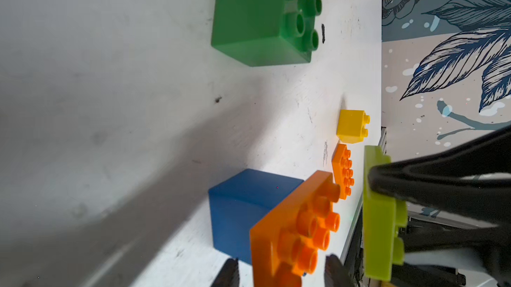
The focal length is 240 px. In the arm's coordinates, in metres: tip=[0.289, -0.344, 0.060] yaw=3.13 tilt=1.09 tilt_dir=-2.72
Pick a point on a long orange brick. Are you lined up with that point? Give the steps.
Long orange brick: pixel (287, 239)
Spot straight below the gripper: (280, 266)
Error right in the picture: about -0.006 m (measured in the arm's xy plane; from this camera angle, the point appears right of the landing spot)
Error up in the picture: about 0.015 m
Picture right, in the arm's axes = (cos(yaw), sin(yaw)) = (cos(3.13), sin(3.13)) = (-1.000, 0.012)
Picture up, in the arm's axes = (-sin(yaw), cos(yaw)) = (-0.012, -1.000)
Move = error right * picture right + error up * picture up = -0.006 * (-1.000, 0.012) + 0.015 * (-0.012, -1.000) = (0.006, -0.015) m
New position = tip + move = (0.289, -0.344) + (0.006, -0.015) = (0.295, -0.359) m
Distance to move = sqrt(0.006^2 + (-0.015)^2) = 0.016 m
Lined up (within 0.02 m)? 0.016 < 0.02, so yes
